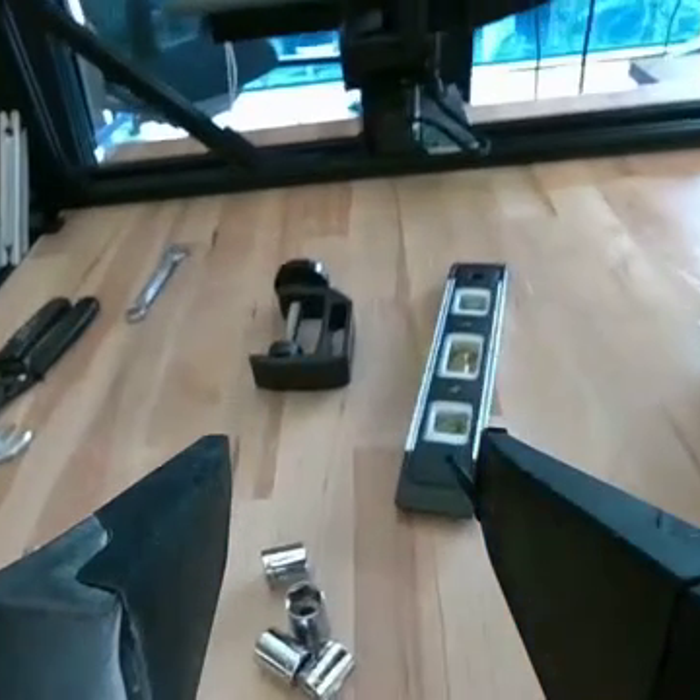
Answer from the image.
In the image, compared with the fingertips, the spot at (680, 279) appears higher.
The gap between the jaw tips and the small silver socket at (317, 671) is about 18.8 cm.
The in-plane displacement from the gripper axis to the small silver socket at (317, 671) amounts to 0.3 cm left and 15.9 cm down.
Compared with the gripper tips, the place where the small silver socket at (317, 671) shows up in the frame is lower.
